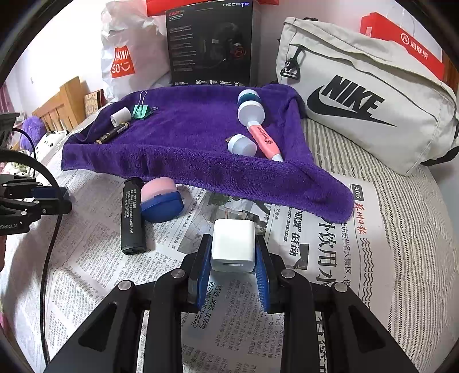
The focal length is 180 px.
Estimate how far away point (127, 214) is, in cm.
12.9
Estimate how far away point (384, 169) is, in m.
0.193
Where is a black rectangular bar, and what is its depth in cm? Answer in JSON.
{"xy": [130, 215], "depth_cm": 12.8}
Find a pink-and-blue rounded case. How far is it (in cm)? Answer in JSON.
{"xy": [160, 199], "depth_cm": 13.0}
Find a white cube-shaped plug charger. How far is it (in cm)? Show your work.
Pixel: (233, 249)
Edges: (212, 245), (255, 246)
Span in the image = √((255 - 212)² + (246 - 245)²) = 43 px
Physical span ≈ 2.6 cm
Distance = focal length · physical span / span in the image = 180 · 2.6 / 43 = 10.9 cm
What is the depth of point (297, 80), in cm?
23.1
